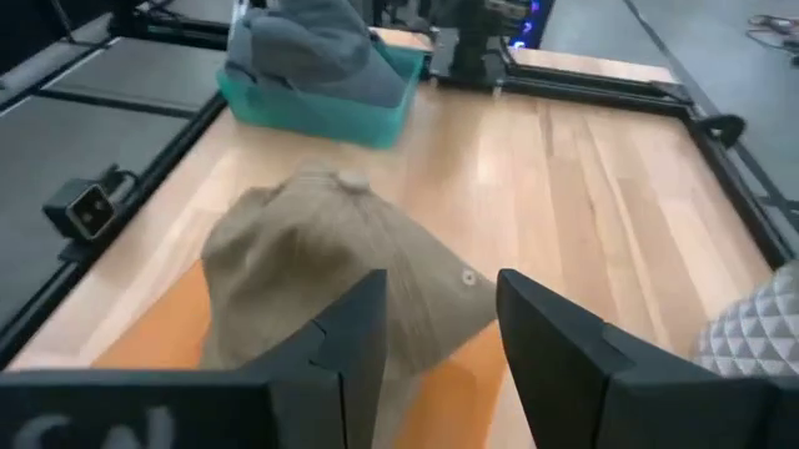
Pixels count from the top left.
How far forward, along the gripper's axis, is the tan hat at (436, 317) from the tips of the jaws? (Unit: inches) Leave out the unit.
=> 3.6
